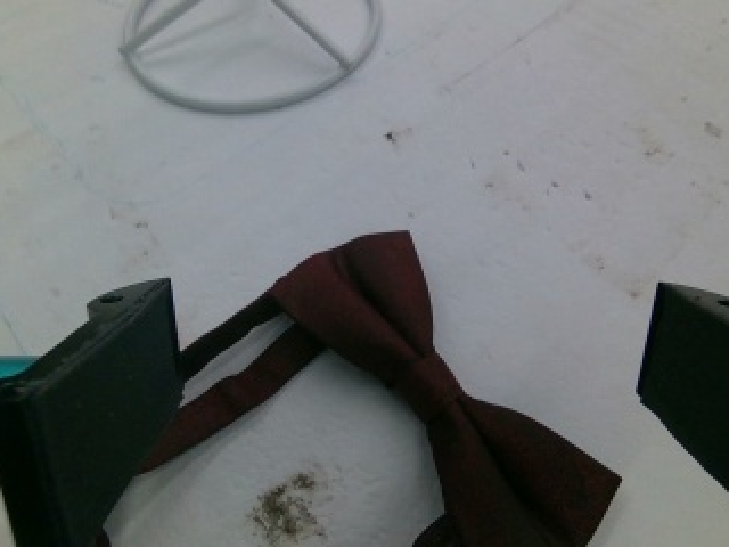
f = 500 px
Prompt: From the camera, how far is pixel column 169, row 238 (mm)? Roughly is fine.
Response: 203 millimetres

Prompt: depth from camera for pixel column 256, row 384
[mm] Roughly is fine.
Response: 171 millimetres

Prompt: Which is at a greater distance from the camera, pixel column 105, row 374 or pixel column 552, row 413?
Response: Pixel column 552, row 413

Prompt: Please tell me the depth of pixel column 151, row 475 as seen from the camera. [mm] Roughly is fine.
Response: 159 millimetres

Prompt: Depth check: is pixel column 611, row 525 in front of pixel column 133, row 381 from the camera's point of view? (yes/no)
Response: No

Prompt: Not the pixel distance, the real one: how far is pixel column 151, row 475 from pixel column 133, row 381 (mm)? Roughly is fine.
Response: 104 millimetres

